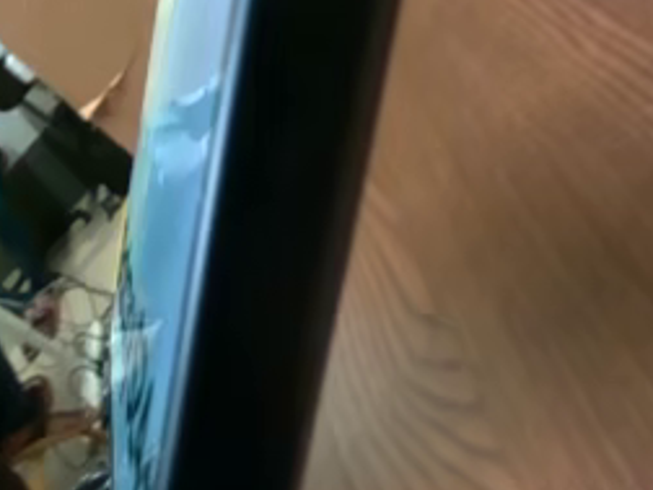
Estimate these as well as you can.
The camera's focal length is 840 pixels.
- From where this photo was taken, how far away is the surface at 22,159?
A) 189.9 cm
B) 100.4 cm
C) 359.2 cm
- C
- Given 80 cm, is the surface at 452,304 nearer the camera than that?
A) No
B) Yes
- B
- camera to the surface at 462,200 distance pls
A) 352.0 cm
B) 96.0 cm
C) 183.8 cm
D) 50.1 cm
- D
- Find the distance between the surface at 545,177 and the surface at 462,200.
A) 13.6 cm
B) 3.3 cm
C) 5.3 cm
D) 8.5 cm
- C
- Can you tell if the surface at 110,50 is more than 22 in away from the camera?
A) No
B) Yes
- B
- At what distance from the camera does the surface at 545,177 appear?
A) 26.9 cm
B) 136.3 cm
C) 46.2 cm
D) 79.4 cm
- C
